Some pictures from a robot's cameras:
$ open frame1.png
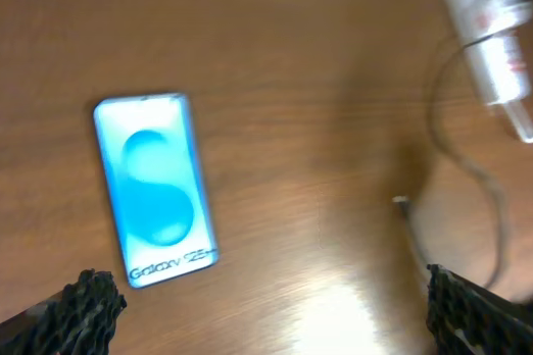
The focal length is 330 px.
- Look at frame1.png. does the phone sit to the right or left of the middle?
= left
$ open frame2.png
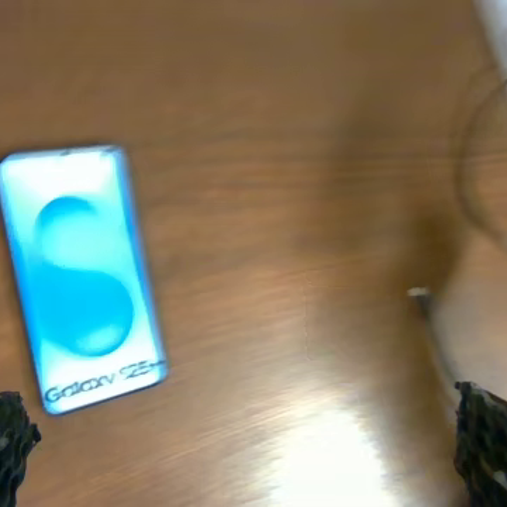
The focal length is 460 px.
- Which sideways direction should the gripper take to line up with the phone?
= left
